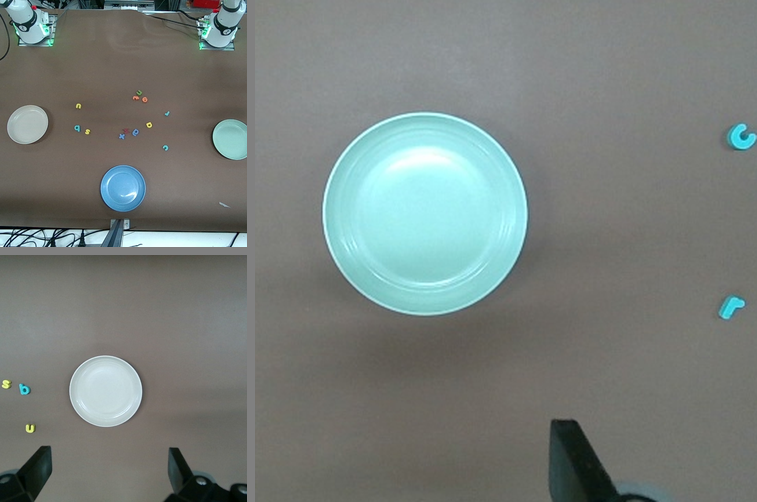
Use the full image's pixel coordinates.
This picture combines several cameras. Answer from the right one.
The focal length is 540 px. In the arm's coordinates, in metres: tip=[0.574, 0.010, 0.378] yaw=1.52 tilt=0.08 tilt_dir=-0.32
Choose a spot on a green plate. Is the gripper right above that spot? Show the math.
Green plate: pixel (425, 214)
Where the gripper would land: (425, 229)
Offset right in the picture ≈ 0.000 m
Offset up in the picture ≈ 0.015 m
Picture right, in the arm's axes = (cos(yaw), sin(yaw)) = (cos(1.52), sin(1.52)) = (0.051, 0.999)
Picture up, in the arm's axes = (-sin(yaw), cos(yaw)) = (-0.999, 0.051)
Move = offset right · picture right + offset up · picture up = 0.000 · (0.051, 0.999) + 0.015 · (-0.999, 0.051) = (-0.015, 0.001) m
New position = tip + move = (0.574, 0.010) + (-0.015, 0.001) = (0.559, 0.011) m
Distance to move = √((-0.015)² + 0.001²) = 0.015 m
Lined up (within 0.02 m)? 0.015 < 0.02, so yes
